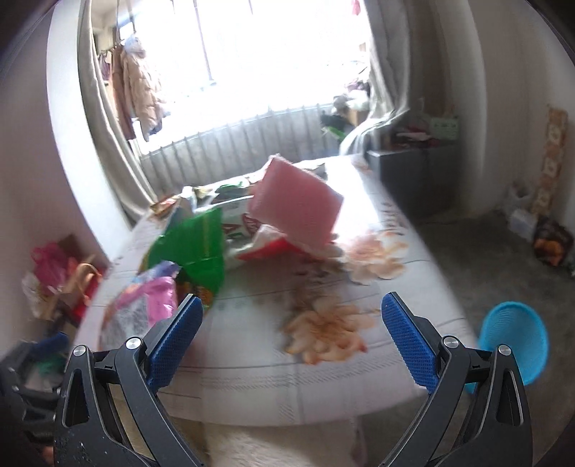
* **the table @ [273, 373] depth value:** 0.17 metres
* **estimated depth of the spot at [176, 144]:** 1.71 metres
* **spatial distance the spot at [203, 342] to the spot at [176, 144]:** 2.05 metres
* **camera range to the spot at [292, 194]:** 0.24 metres
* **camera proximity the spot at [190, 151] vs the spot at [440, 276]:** the spot at [440, 276]
